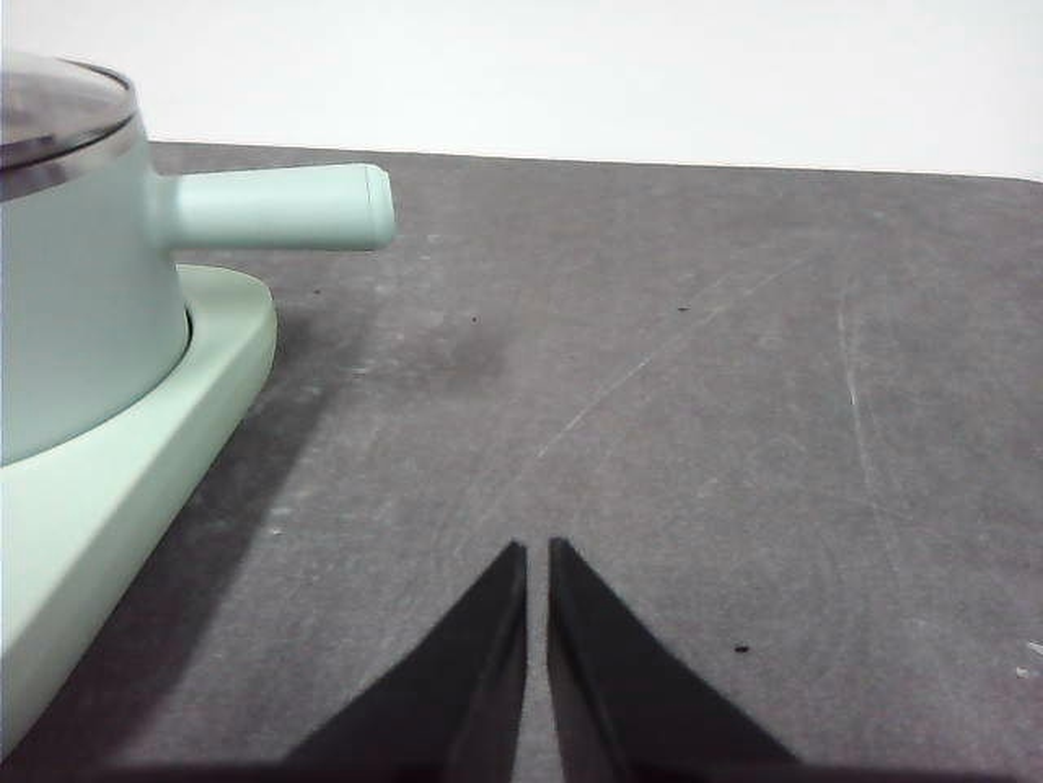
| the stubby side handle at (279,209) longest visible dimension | 8.1 centimetres |
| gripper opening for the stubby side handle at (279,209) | 2.8 centimetres |
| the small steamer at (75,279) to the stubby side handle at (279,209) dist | 6.9 centimetres |
